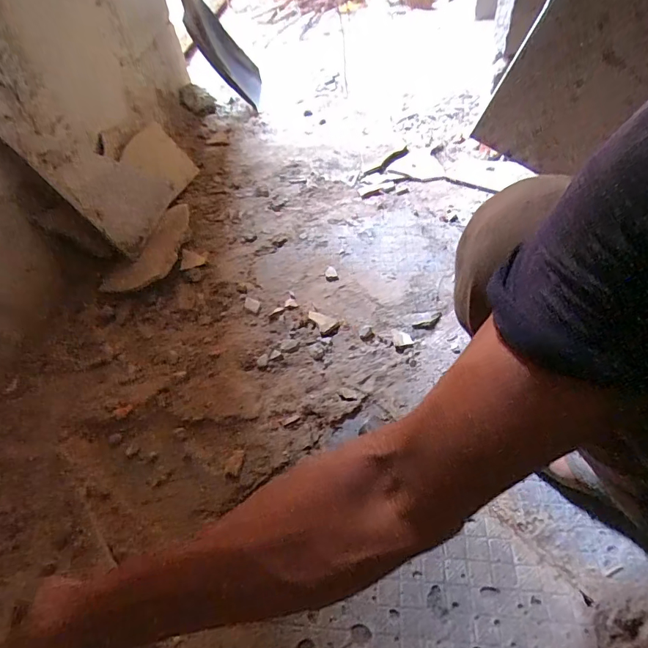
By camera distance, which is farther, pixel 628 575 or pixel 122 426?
pixel 122 426

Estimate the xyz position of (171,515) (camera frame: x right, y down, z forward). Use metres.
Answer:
(-0.204, 0.256, 0.570)

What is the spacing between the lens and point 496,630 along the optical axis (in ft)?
1.501

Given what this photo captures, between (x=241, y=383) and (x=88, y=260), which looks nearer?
(x=241, y=383)

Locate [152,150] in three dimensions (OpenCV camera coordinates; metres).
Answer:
(-0.395, -0.399, 0.982)

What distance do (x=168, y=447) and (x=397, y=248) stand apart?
1.779ft

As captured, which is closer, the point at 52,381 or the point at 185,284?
the point at 52,381

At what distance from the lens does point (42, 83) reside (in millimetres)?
750

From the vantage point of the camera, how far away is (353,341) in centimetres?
71.2

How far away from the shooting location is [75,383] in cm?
70.3

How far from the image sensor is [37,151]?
73.8 cm

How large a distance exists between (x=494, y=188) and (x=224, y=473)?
0.776 m

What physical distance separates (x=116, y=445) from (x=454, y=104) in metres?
1.162

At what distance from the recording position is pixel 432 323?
28.73 inches

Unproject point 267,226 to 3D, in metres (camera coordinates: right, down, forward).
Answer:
(-0.123, -0.211, 0.926)

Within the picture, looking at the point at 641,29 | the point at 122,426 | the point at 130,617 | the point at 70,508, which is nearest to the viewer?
the point at 130,617

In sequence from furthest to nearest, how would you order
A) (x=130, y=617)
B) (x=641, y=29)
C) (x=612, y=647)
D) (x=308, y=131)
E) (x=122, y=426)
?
(x=308, y=131), (x=641, y=29), (x=122, y=426), (x=130, y=617), (x=612, y=647)

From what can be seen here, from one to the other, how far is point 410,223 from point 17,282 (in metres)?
0.743

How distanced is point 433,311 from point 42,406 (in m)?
0.656

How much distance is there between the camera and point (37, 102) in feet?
2.445

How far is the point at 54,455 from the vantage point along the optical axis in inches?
24.48

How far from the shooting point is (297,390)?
2.183 ft

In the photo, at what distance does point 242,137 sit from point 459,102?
1.980 ft
